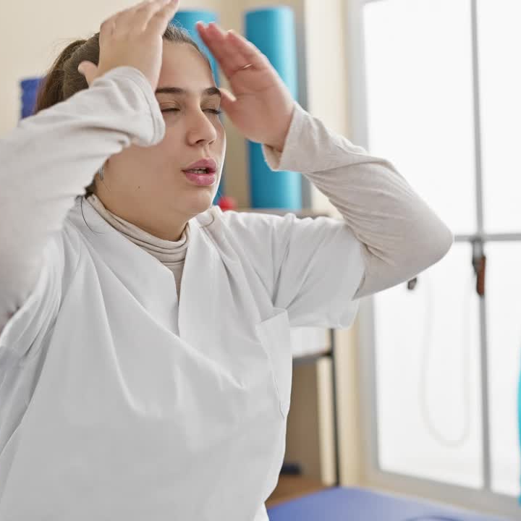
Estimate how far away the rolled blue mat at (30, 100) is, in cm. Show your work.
Opposite edges: (30, 77), (30, 115)
True span ≈ 11.2 cm
Span in pixels = 115 − 77 = 38 px
Focal length ≈ 800 px
Depth = focal length × true span ÷ span in pixels = 800 × 11.2 ÷ 38 = 235.8 cm
